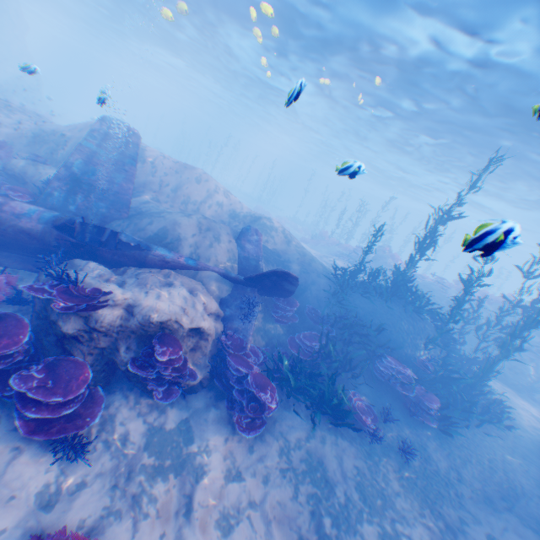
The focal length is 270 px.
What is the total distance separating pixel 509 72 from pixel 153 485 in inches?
753

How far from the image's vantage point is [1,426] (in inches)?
192

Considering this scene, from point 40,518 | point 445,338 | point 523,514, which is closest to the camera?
point 40,518

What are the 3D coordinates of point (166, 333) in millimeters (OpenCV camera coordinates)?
(-2481, 1529, 6480)

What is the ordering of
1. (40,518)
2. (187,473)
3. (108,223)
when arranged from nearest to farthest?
(40,518)
(187,473)
(108,223)

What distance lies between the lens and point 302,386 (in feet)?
27.9

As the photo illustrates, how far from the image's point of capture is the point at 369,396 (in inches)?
358

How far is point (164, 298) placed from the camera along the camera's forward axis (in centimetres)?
689

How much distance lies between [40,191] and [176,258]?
6373 millimetres

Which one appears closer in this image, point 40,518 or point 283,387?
point 40,518

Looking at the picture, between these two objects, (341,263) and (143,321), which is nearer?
(143,321)

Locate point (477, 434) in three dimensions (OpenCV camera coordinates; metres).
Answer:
(6.92, 5.48, 9.02)

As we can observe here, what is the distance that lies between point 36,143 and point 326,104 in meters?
22.6

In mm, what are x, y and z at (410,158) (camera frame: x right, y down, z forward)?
(15178, -12079, 29172)

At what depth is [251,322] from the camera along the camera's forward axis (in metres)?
8.92

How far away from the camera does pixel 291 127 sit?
41625 mm

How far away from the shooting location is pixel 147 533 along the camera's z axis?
15.2 ft

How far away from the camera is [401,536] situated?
5.93 meters

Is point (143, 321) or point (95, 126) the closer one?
point (143, 321)

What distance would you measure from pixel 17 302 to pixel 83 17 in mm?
47783

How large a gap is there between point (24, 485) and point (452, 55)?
19.8m

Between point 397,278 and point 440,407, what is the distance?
5.09 m

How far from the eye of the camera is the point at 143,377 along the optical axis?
630 cm
